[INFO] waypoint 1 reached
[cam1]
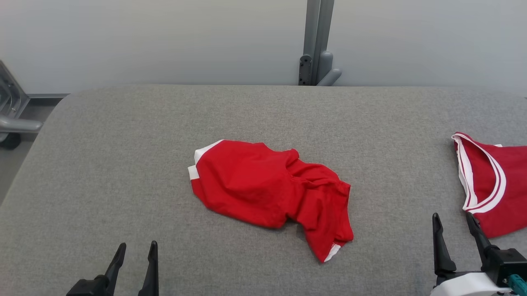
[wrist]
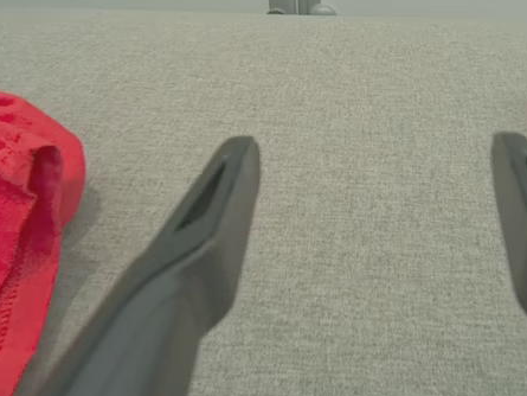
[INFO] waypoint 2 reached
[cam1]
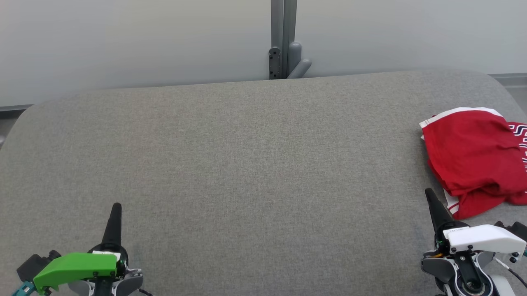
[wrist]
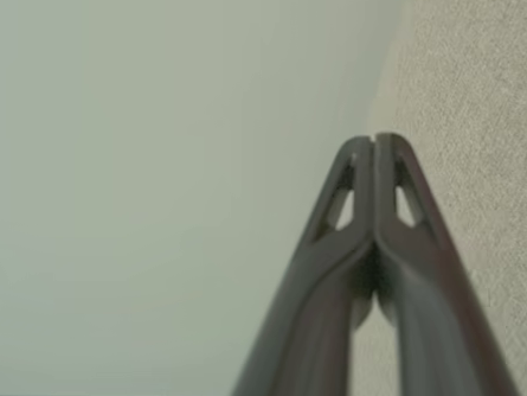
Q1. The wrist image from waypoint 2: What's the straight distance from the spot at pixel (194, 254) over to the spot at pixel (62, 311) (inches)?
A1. The distance from the spot at pixel (194, 254) to the spot at pixel (62, 311) is 10.6 in.

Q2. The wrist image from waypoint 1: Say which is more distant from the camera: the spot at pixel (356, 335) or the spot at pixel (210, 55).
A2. Of the pair the spot at pixel (356, 335) and the spot at pixel (210, 55), the one farther out is the spot at pixel (210, 55).

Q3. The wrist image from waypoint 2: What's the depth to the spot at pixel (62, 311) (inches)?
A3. Along the camera's viewing axis, the spot at pixel (62, 311) is 44.8 in out.

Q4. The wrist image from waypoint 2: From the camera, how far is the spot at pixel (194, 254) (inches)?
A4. Along the camera's viewing axis, the spot at pixel (194, 254) is 41.8 in out.

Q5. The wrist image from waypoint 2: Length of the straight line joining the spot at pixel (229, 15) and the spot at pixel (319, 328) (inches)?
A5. From the spot at pixel (229, 15) to the spot at pixel (319, 328) it is 29.2 in.

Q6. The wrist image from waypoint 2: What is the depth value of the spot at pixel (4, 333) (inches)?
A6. From the lens, the spot at pixel (4, 333) is about 46.2 in away.

